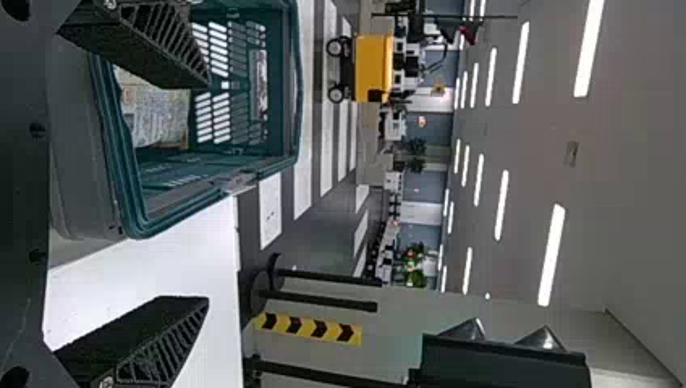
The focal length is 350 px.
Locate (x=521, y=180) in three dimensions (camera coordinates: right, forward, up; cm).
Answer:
(267.1, 522.7, 18.2)

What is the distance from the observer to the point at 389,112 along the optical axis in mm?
8879

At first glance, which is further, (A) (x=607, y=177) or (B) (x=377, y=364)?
(A) (x=607, y=177)

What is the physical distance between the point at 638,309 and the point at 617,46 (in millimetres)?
2173

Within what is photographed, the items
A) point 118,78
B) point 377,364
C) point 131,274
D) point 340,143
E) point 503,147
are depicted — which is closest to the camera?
point 118,78

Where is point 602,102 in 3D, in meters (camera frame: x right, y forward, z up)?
(2.344, 3.139, 0.813)

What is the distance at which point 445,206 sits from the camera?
12.056 metres

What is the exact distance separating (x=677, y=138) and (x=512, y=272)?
346.4cm

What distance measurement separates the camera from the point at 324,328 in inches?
96.55

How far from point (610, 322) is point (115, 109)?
3.437 metres

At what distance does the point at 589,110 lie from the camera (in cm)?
336.9

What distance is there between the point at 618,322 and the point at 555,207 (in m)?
1.501

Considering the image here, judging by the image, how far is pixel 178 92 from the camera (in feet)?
1.289

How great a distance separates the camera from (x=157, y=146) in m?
0.397

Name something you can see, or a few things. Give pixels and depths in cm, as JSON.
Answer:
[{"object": "crate", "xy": [130, 189], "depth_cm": 18.7}, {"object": "bag", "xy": [160, 113], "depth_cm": 36.8}]

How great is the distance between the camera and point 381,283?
2.797 m

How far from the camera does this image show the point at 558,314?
107.59 inches

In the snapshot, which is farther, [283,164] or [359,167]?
[359,167]
